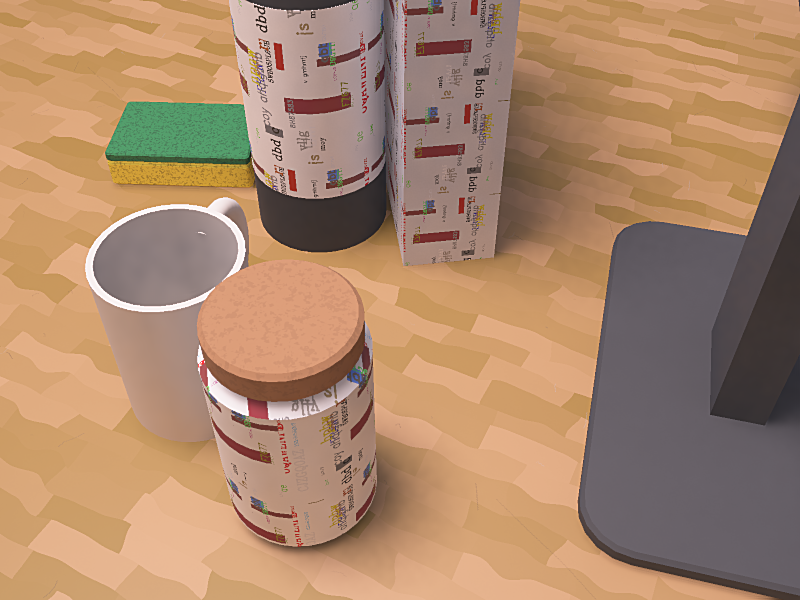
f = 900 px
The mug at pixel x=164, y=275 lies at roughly 432 mm from the camera.
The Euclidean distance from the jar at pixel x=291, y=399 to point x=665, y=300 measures 244 mm.
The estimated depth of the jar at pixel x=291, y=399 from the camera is 314 mm.
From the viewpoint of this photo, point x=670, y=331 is 462 mm away.
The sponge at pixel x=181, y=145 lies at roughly 548 mm from the camera.
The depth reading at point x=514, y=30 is 411 mm.
